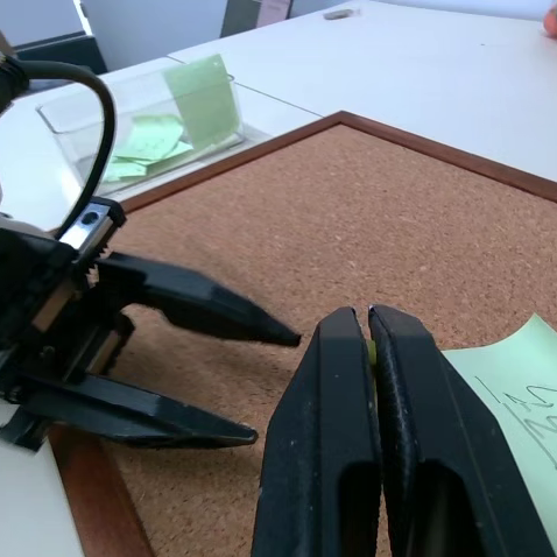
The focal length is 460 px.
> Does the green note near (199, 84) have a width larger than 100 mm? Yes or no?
no
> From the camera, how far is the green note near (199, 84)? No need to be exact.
36 cm
